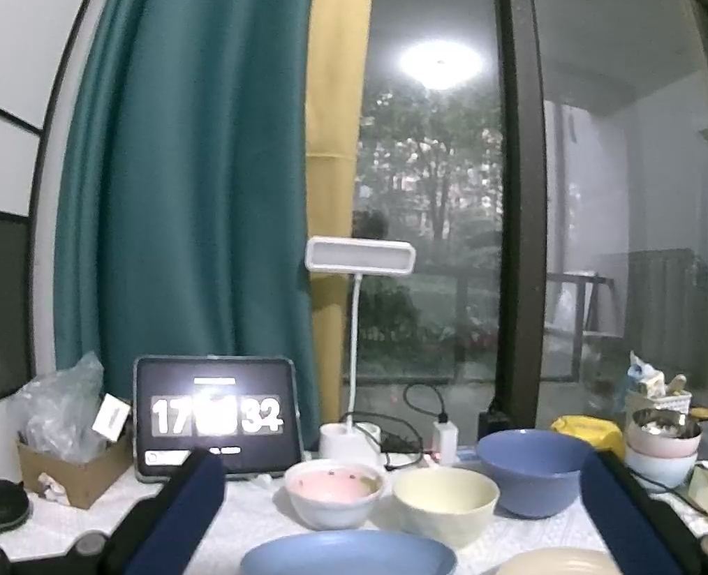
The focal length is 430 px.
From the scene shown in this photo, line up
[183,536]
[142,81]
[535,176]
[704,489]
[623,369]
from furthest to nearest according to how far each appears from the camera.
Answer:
[623,369]
[535,176]
[142,81]
[704,489]
[183,536]

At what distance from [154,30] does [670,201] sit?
3.821 feet

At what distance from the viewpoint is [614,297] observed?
0.818 meters

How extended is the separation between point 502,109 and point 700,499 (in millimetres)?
799

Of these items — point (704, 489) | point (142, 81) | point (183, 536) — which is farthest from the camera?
point (142, 81)

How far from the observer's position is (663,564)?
0.053m

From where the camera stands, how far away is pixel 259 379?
0.623 m

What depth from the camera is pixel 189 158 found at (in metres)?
0.624

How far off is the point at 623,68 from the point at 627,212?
1.286 ft

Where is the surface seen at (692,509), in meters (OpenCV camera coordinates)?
(0.444, 0.285, 0.375)

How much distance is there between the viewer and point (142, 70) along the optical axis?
0.580 metres

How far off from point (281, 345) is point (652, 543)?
61.7 centimetres

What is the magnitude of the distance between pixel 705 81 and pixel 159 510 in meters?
1.505

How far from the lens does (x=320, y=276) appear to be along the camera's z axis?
0.645 metres

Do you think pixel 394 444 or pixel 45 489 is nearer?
pixel 45 489

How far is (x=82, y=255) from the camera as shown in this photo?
58.4 centimetres

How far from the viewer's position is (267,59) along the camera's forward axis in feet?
1.932

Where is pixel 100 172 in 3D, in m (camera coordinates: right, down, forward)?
(-0.420, -0.199, 0.602)

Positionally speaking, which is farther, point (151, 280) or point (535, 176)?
point (535, 176)

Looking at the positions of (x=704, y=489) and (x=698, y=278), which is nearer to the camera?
(x=704, y=489)

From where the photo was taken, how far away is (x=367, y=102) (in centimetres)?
78.1

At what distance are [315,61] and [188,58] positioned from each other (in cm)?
21.2

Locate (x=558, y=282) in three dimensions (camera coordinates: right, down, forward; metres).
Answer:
(0.412, -0.018, 0.798)
